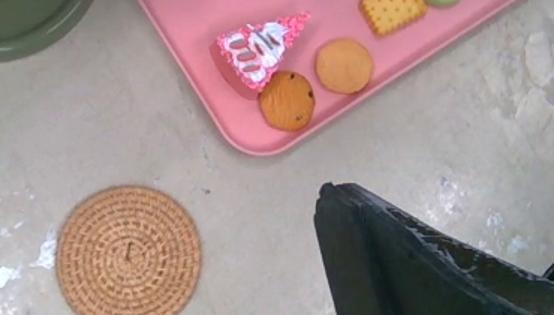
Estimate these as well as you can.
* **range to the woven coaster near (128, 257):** 441 millimeters
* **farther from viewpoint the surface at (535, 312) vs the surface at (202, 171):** The surface at (202, 171)
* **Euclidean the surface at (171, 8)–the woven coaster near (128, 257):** 183 millimeters
